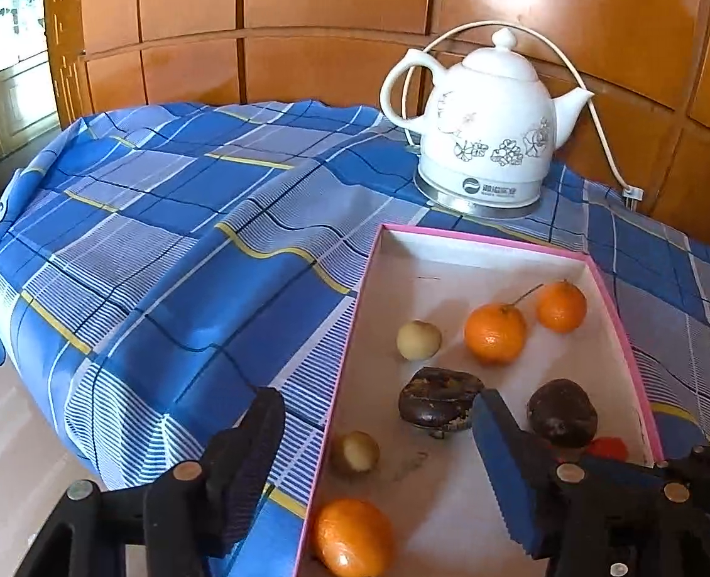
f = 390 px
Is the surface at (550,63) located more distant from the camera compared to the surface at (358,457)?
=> Yep.
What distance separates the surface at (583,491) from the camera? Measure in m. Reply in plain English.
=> It's about 0.064 meters away.
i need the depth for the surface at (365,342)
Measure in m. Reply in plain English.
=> That's 0.246 meters.
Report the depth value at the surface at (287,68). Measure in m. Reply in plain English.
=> Looks like 0.624 meters.
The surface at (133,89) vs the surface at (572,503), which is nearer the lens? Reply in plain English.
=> The closer one is the surface at (572,503).
